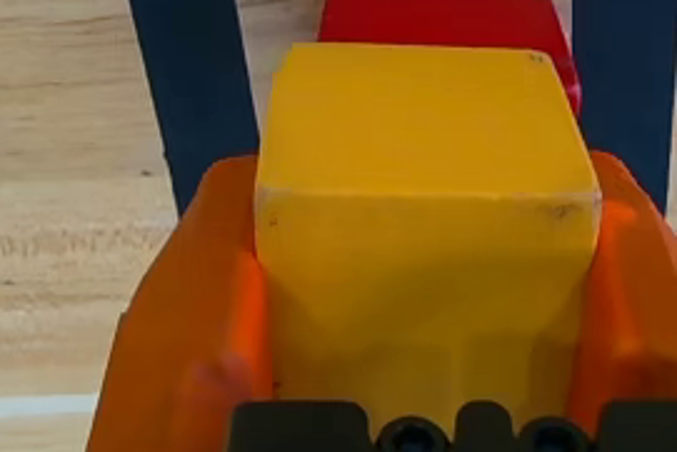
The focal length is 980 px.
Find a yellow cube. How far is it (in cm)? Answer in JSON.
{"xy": [425, 181], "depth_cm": 11.5}
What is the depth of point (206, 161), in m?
0.200
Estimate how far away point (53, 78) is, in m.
0.192
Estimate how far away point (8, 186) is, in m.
0.205
